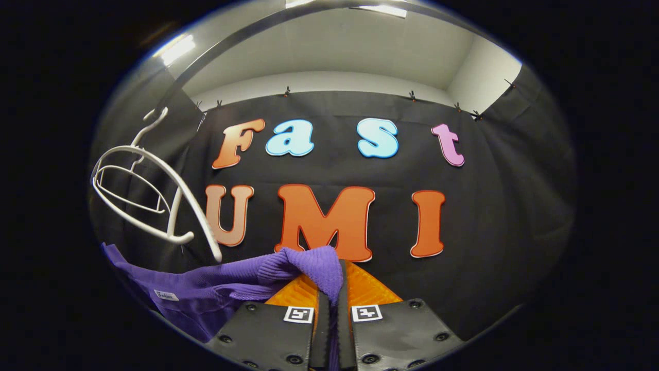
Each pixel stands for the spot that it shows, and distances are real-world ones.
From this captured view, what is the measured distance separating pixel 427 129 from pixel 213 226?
1215 mm

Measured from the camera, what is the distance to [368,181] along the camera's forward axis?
2.088 ft

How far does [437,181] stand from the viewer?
618mm

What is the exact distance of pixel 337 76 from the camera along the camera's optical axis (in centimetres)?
145.5

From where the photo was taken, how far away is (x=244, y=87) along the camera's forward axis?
1425 mm

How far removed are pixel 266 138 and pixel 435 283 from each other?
3.548 feet

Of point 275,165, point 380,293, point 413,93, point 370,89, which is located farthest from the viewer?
point 370,89

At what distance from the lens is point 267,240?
1.987 feet

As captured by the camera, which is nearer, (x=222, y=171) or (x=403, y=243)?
(x=403, y=243)

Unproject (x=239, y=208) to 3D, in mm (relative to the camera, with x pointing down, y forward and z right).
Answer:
(100, 644, -406)

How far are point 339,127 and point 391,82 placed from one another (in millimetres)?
1407

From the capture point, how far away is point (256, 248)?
599 millimetres

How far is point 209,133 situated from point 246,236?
0.803 meters

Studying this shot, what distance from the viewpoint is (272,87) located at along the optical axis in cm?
139.1

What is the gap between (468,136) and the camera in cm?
68.6

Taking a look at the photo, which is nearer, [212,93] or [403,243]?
[403,243]

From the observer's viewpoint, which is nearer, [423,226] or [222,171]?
[423,226]

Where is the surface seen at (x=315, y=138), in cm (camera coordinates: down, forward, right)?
(-25.7, 71.7, -7.1)

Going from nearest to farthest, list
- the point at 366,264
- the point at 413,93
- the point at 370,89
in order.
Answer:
the point at 366,264, the point at 413,93, the point at 370,89

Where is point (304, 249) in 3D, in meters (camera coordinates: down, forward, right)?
(0.258, 0.579, -0.103)

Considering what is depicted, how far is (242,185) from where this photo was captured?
67.4cm

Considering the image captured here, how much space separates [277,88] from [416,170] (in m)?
1.637

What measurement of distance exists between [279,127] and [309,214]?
0.515 metres
